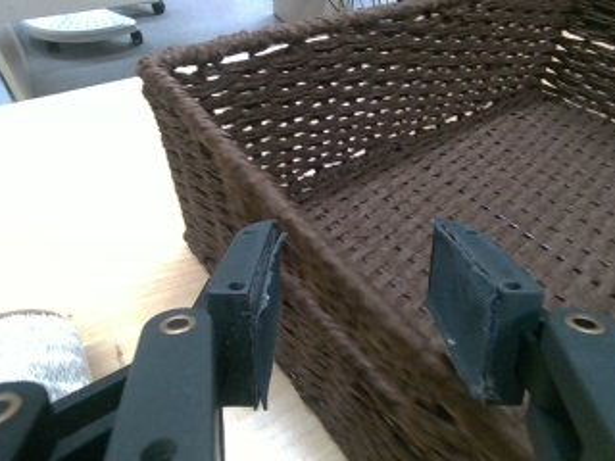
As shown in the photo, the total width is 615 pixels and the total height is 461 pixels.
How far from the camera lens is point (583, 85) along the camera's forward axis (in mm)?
380

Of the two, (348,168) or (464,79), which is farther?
(464,79)

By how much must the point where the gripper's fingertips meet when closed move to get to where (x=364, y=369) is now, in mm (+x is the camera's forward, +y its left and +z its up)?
(18, -7, -36)

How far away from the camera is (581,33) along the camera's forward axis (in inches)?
14.40

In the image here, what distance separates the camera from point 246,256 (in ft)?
0.28

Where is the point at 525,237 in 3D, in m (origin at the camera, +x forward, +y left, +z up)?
(0.275, -0.145, -0.004)

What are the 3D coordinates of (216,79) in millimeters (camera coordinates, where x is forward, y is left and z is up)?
(209, 46, 75)

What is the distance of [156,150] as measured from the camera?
0.34m

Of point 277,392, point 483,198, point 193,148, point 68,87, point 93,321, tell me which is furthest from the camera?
point 68,87

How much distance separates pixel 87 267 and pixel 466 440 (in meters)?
0.24

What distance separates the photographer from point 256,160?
0.813ft

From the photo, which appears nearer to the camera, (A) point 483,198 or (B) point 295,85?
(B) point 295,85

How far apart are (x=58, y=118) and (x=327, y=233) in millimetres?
278

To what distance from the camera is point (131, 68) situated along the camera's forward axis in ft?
5.40

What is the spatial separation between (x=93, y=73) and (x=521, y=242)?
176.7 centimetres

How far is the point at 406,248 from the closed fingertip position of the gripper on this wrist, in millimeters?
159

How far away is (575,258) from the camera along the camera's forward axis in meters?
0.26

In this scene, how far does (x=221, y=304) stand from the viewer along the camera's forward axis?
7.3 cm

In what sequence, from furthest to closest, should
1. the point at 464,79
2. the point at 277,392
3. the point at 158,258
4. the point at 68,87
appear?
the point at 68,87 → the point at 464,79 → the point at 158,258 → the point at 277,392

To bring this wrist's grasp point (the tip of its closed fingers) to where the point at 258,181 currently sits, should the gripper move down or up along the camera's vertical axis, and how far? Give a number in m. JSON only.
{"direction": "up", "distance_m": 0.022}

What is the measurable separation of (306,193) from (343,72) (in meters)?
0.08

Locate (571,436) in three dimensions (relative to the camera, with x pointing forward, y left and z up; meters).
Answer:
(0.062, -0.040, -0.031)

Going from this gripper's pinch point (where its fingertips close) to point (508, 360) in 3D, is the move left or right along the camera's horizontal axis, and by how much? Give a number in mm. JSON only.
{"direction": "right", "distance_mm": 25}

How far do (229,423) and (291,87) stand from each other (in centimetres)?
18.2

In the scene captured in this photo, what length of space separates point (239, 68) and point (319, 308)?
0.448 ft

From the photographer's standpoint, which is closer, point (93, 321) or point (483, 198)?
point (93, 321)

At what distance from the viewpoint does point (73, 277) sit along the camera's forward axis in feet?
0.84
